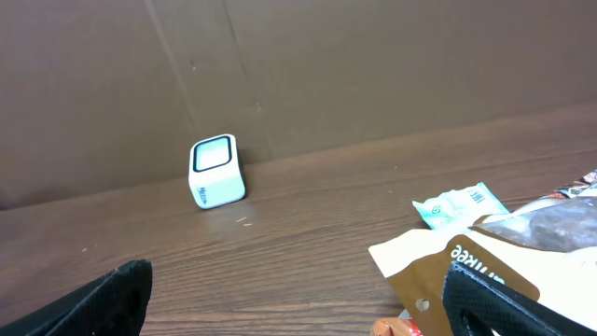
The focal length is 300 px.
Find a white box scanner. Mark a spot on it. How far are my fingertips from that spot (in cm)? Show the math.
Where the fingertips would meet: pixel (295, 277), depth ≈ 9.5 cm
White box scanner: pixel (216, 181), depth ≈ 52.3 cm
Forward = object depth - fingertip depth = 52.3 - 9.5 = 42.8 cm
Right of the fingertips ≈ -13.6 cm
Down from the fingertips ≈ -0.9 cm
Total distance = sqrt(forward^2 + right^2 + down^2) = sqrt(42.8^2 + (-13.6)^2 + (-0.9)^2) = 44.9 cm
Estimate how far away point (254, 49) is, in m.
0.574
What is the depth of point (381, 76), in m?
0.569
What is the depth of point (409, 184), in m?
0.451
